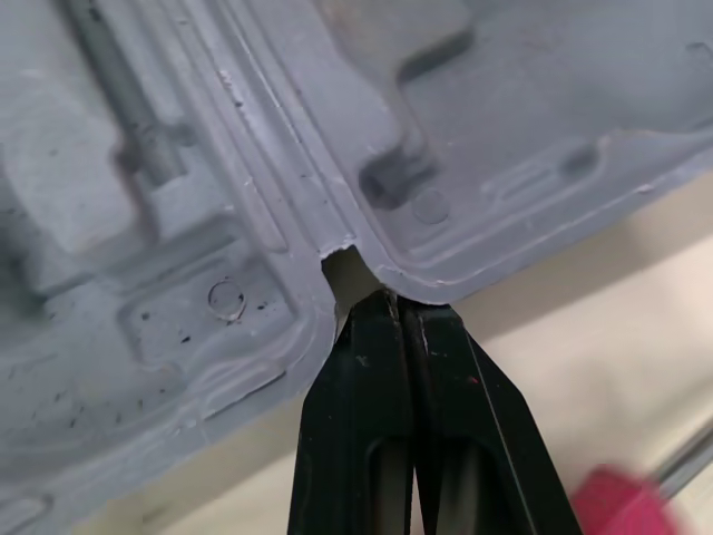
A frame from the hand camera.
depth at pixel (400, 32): 3.9 inches
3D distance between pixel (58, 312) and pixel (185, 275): 1.2 inches
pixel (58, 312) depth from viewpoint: 3.8 inches
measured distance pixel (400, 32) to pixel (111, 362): 3.9 inches
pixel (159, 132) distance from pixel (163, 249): 1.0 inches
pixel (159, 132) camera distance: 3.6 inches
